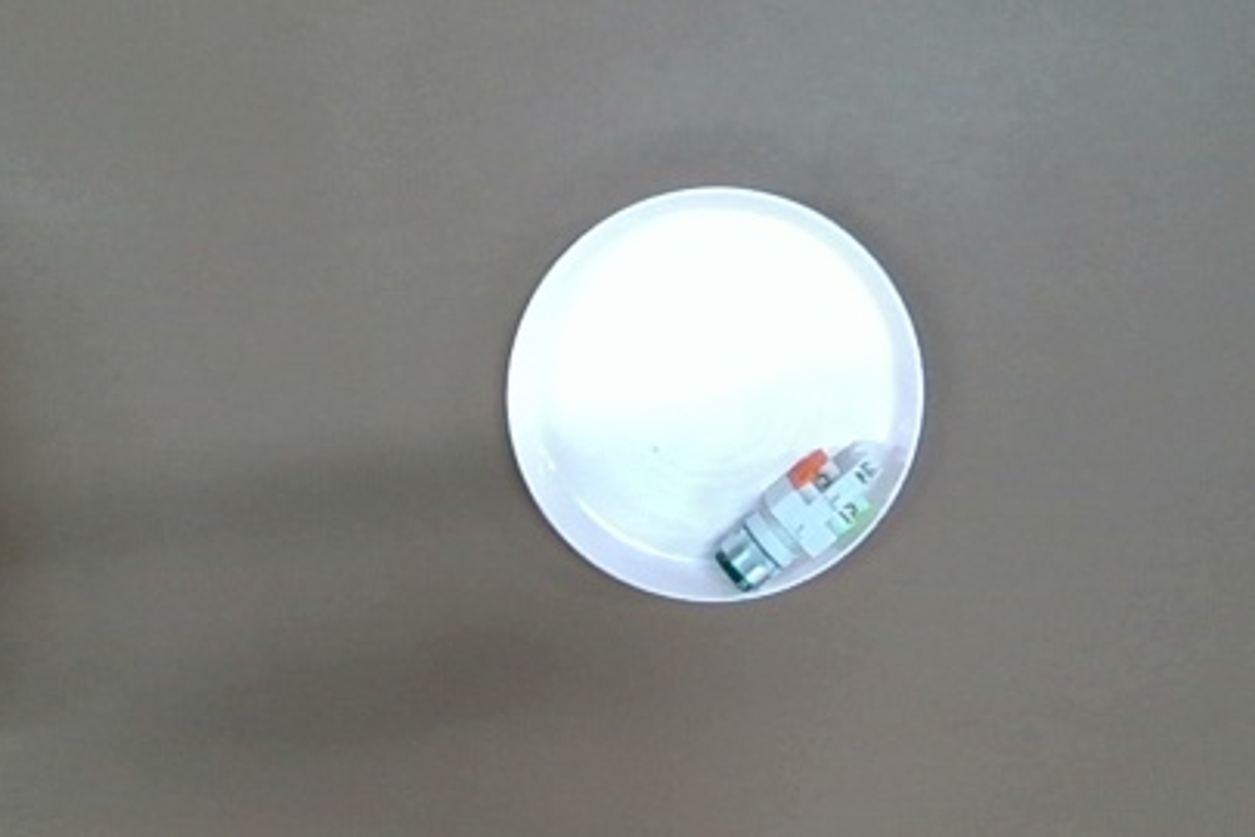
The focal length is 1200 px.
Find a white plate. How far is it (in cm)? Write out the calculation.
Pixel: (714, 336)
Endpoints: (509, 395), (921, 395)
Span in the image = 921 − 509 = 412 px
Real span ≈ 18.6 cm
Depth = focal length × real span ÷ span in the image = 1200 × 18.6 ÷ 412 = 54.2 cm
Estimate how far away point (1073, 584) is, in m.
0.567
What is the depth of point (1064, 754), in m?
0.584
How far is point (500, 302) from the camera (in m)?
0.547
